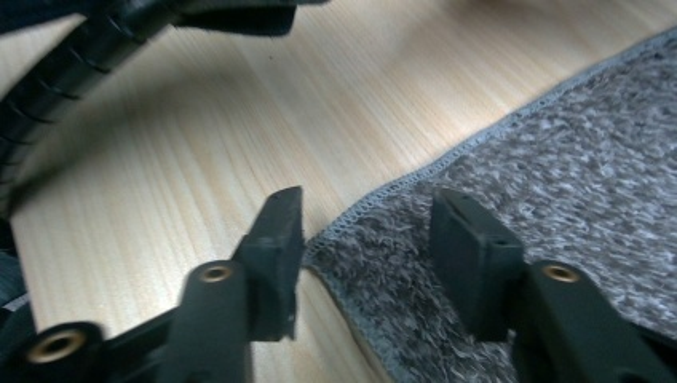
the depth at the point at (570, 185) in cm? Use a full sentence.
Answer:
Looking through the camera, the point at (570, 185) is about 13.6 centimeters away.
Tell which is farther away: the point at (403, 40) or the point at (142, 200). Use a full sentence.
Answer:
Seen from the camera, of the point at (403, 40) and the point at (142, 200) the further one is the point at (403, 40).
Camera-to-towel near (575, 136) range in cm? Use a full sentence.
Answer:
From the viewpoint of this photo, the towel near (575, 136) is 14.6 centimeters away.
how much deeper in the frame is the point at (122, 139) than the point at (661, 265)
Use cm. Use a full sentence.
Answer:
Depth-wise, the point at (122, 139) exceeds the point at (661, 265) by 2.4 centimeters.
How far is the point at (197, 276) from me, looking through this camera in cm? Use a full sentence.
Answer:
Along the camera's viewing axis, the point at (197, 276) is 6.6 centimeters out.
